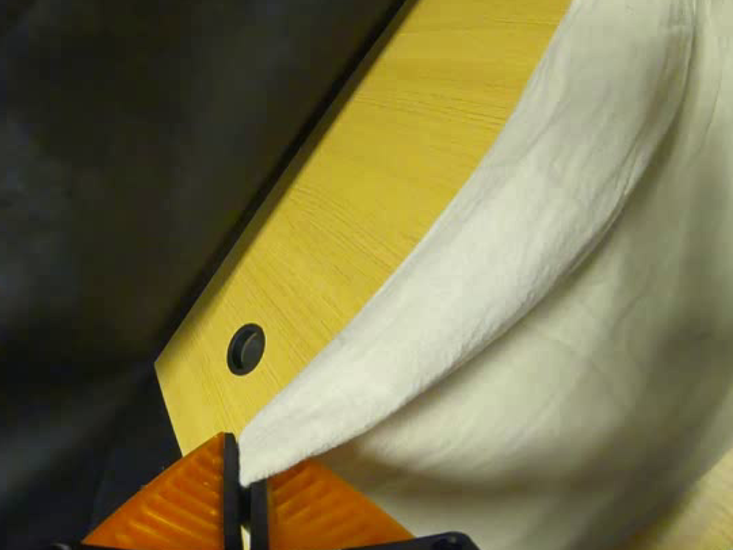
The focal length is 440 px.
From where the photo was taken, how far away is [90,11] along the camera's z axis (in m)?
0.230

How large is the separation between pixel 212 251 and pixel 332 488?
369 mm

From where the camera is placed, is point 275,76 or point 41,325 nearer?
point 41,325

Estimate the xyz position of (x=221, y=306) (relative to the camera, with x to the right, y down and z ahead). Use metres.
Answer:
(-0.146, 0.038, 0.422)

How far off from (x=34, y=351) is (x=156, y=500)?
0.350 metres

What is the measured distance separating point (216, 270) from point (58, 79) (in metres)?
0.274

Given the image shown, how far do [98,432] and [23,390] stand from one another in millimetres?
118

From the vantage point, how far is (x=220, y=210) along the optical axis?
16.10 inches

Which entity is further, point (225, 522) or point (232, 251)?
point (232, 251)

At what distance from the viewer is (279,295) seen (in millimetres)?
377

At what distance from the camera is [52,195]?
0.277 meters

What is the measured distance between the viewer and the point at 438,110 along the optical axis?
34.7 centimetres

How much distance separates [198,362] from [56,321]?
0.151 meters

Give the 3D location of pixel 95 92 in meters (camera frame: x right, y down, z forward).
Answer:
(-0.208, -0.169, 0.267)

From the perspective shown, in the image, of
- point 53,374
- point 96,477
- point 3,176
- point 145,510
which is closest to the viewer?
point 145,510

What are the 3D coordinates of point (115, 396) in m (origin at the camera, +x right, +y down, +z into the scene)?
(-0.270, 0.162, 0.408)

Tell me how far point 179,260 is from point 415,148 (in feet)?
0.842

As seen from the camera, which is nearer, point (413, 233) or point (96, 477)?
point (413, 233)

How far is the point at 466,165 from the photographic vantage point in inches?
12.07

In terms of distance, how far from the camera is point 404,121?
368 mm

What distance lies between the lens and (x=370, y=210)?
35.1 centimetres

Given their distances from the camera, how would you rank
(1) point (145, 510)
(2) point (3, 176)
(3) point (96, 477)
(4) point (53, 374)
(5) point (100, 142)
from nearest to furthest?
(1) point (145, 510) → (2) point (3, 176) → (5) point (100, 142) → (4) point (53, 374) → (3) point (96, 477)

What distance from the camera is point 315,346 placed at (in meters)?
0.327
